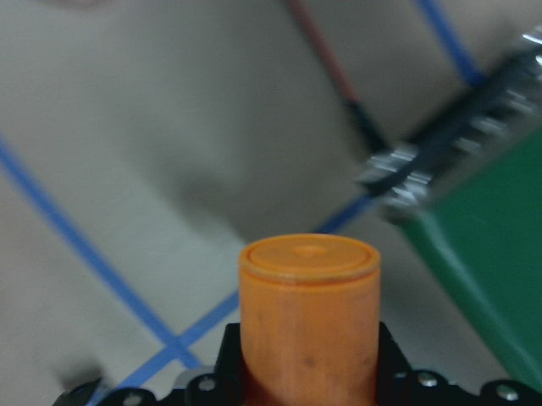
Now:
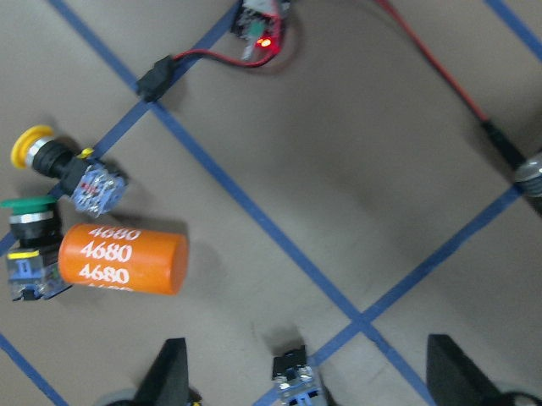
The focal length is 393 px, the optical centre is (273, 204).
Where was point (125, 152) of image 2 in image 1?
out of view
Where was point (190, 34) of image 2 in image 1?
out of view
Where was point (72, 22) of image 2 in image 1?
out of view
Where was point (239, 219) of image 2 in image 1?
out of view
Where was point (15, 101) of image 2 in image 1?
out of view
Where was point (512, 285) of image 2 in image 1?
hidden
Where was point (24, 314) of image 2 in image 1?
out of view
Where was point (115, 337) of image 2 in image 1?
out of view
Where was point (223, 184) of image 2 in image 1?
out of view
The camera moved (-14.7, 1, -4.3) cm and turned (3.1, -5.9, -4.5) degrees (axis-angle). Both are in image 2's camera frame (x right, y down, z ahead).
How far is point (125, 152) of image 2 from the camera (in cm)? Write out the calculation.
Match in image 1: out of view, so can't triangulate
Depth ~ 29.7 cm
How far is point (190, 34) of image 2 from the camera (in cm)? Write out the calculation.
Match in image 1: out of view, so can't triangulate
Depth ~ 28.7 cm
